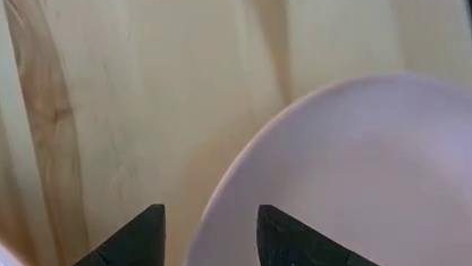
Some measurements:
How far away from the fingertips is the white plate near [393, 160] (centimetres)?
10.2 cm
